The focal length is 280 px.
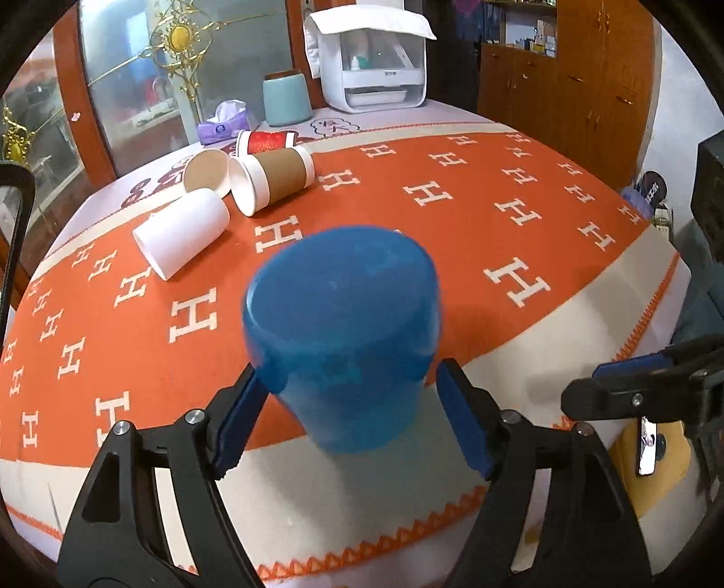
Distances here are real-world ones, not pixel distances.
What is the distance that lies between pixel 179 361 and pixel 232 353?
0.152 feet

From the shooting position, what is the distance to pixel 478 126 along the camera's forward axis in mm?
519

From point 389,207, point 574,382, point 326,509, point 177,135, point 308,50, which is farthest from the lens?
point 177,135

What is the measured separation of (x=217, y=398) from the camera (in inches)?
3.24

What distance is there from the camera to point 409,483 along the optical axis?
0.12 m

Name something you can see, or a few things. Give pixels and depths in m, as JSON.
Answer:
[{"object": "blue plastic cup", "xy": [344, 335], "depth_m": 0.065}]

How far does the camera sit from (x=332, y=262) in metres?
0.08

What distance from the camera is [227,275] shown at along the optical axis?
9.02 inches

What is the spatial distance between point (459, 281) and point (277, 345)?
17.8 cm

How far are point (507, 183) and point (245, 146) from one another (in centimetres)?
35.9

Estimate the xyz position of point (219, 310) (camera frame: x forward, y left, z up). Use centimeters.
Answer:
(20.3, 10.9, -2.0)

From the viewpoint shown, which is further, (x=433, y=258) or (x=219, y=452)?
(x=433, y=258)

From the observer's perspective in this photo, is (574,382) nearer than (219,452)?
No

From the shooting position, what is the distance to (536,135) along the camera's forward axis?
1511 mm

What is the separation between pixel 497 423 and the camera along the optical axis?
7.1cm

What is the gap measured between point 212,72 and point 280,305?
839 mm

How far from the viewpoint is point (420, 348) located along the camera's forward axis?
7.5 centimetres

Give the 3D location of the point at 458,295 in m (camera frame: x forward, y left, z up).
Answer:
(0.201, -0.078, -0.008)
